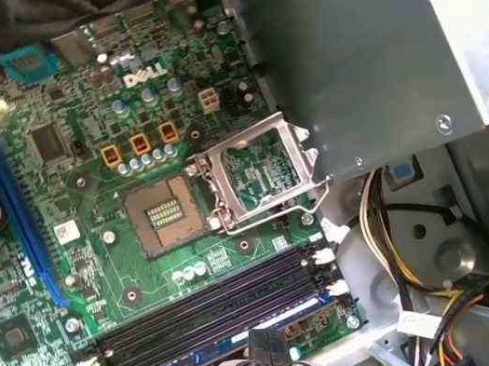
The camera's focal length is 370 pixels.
- If this photo were cut into a left photo and a right photo, which one, right or left, would the square processor socket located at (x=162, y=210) mostly be missing from?
- right
- If the camera pans left, does the green printed motherboard located at (x=98, y=137) leave the frame earlier or later than whatever is at the centre right now?
- later
